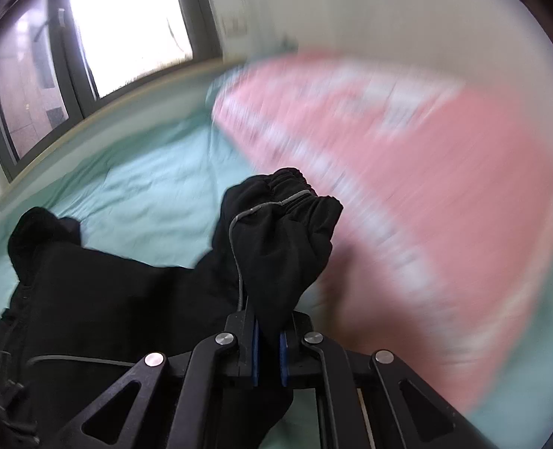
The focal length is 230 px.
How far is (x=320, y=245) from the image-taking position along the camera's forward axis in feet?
0.337

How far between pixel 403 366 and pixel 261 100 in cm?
42.5

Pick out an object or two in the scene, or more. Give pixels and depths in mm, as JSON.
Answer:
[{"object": "bed", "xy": [149, 181], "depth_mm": 481}, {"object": "sleeve", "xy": [280, 240], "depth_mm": 106}]

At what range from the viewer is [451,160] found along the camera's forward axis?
13.6 centimetres

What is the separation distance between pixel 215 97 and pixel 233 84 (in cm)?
10.7

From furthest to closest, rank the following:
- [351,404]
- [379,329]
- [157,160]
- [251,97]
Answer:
[157,160], [251,97], [379,329], [351,404]

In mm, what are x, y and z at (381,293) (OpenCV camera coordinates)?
(68, 44, 133)

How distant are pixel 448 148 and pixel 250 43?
2.471 ft

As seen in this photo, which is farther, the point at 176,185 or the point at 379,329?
the point at 176,185

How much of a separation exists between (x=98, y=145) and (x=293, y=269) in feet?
2.900

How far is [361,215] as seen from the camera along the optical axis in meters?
0.166

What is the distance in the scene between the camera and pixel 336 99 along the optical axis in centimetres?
25.8

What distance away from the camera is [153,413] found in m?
0.042

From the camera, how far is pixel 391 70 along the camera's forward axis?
270 mm

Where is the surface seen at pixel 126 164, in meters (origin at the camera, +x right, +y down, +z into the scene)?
(-0.456, -0.189, 0.580)

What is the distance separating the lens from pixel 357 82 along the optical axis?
0.874 ft

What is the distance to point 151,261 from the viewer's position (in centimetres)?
28.3

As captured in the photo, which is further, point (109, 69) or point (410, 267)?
point (109, 69)
